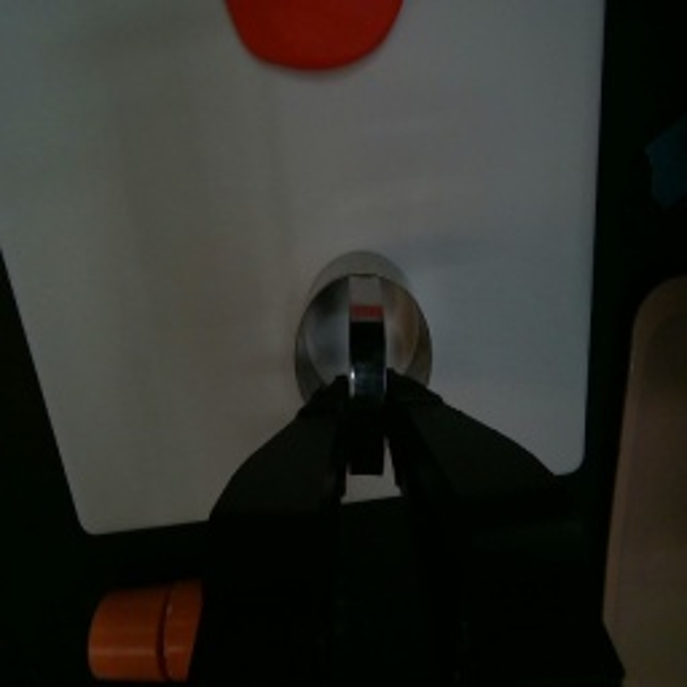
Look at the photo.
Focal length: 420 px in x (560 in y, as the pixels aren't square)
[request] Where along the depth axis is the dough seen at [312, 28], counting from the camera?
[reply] Maybe 17.9 cm.
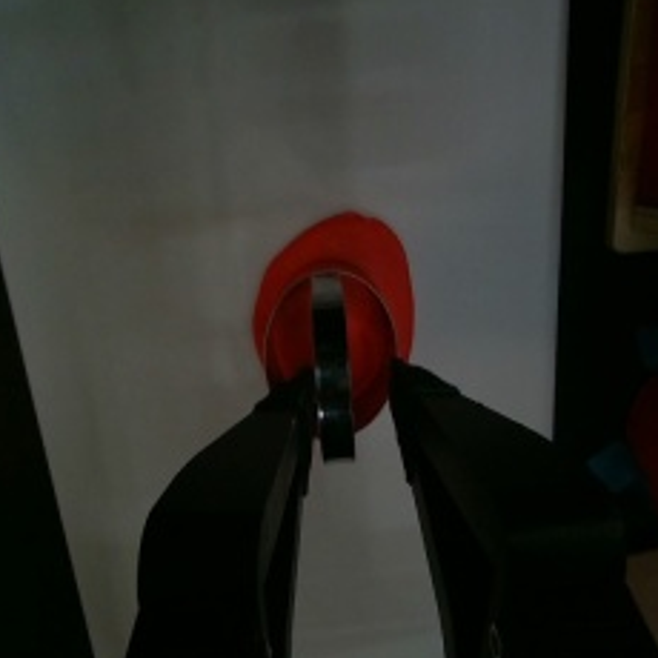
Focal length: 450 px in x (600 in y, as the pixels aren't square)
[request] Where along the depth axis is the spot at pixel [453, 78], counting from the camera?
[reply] Maybe 22.6 cm.
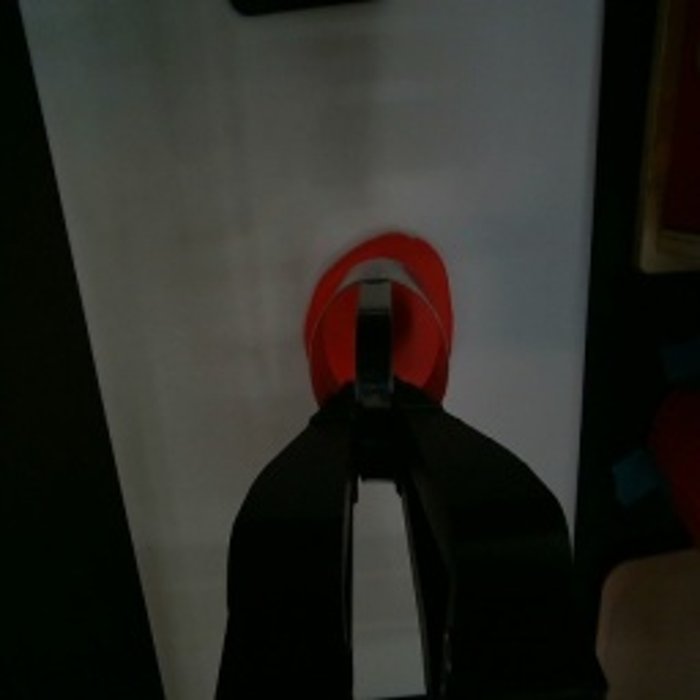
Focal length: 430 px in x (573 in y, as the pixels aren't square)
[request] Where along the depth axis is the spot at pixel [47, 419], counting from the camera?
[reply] Maybe 26.4 cm.
